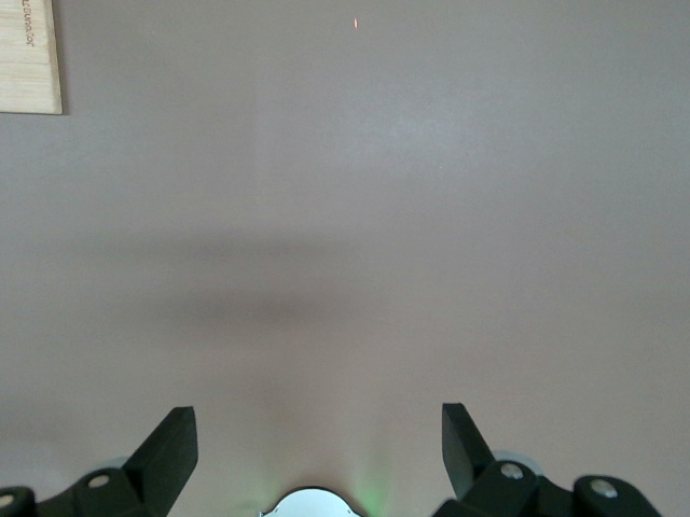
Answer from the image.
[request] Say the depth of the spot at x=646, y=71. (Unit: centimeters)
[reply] 58.4cm
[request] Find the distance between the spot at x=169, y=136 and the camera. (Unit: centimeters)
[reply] 60.6cm
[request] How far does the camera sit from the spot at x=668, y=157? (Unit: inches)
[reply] 23.9in
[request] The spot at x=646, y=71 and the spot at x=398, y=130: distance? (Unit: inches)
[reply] 14.1in
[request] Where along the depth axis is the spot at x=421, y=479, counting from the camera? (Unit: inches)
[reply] 28.2in
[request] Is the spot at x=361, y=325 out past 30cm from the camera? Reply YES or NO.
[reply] YES
